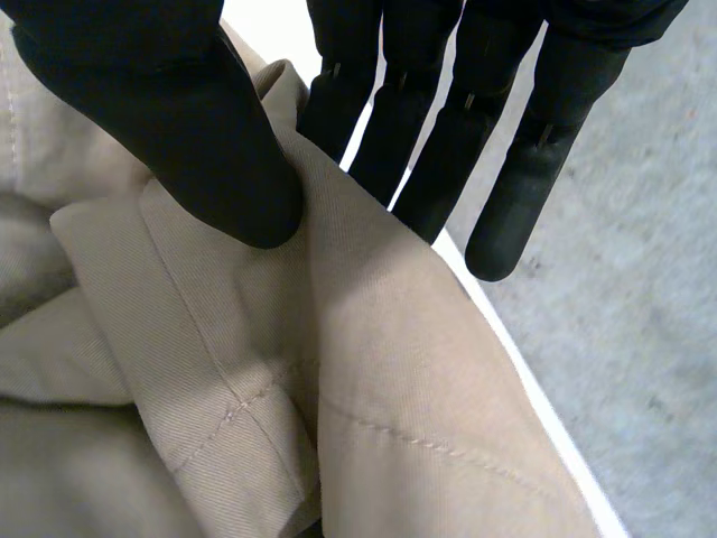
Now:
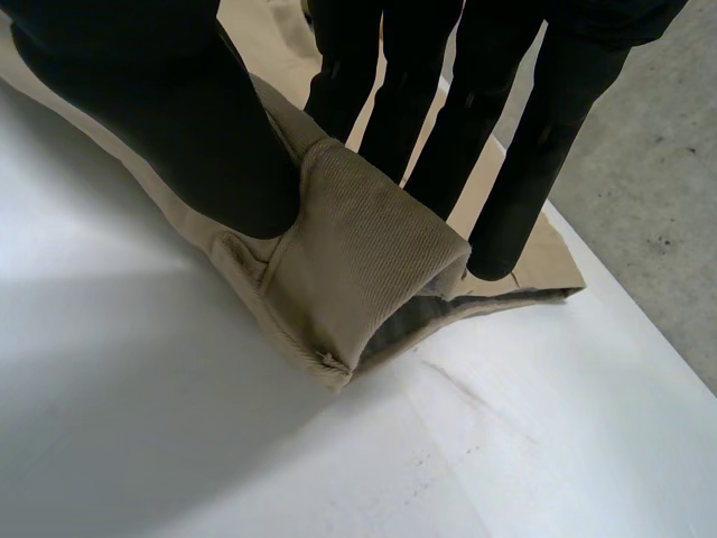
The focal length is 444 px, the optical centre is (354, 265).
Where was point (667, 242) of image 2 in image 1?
[537, 265]
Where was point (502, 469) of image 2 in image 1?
out of view
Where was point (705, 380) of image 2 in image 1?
[554, 407]
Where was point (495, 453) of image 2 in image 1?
out of view
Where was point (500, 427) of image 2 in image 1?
out of view
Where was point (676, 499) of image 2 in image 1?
out of view
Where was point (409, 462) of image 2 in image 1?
out of view
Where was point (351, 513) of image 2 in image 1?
out of view
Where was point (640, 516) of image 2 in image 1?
out of view
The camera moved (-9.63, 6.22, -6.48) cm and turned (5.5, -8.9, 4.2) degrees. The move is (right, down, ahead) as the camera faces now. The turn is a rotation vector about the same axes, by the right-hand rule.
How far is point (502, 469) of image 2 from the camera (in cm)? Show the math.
Same point in image 1: out of view, so can't triangulate
Estimated depth: about 19.5 cm
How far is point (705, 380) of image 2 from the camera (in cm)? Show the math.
Same point in image 1: (554, 407)
Lens distortion: small
Corrected for the turn = (554, 407) rotated by (-5.5, 8.9, -4.2) degrees = (667, 452)
Disparity in y = 452 - 380 = 72 px
Pixels from centre = 452 - 265 = 187 px
Depth = (focal length * move down - pixels from centre * move ahead) / disparity = (444 * 6.22 - 187 * (-6.48)) / 72 = (2761.68 - (-1211.76)) / 72 = 3973.44 / 72 = 55.2 cm
